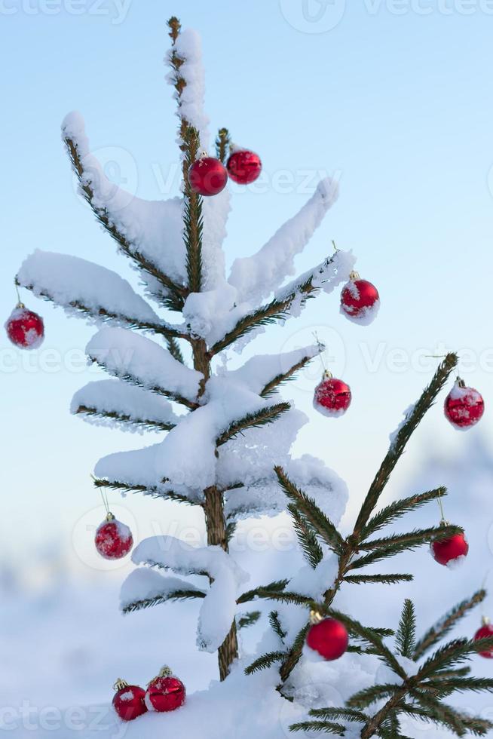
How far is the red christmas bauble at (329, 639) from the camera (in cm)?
200.6
